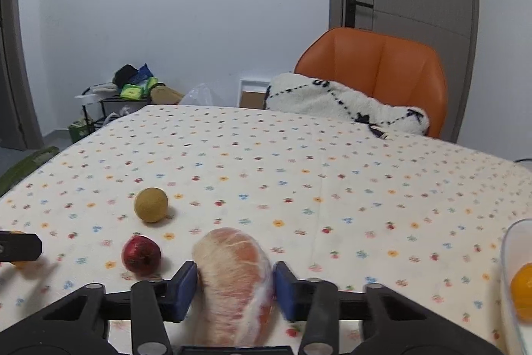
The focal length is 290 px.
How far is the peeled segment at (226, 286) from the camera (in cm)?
13.9
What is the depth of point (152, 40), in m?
1.551
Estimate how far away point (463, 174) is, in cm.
27.2
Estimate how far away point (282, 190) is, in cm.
24.6
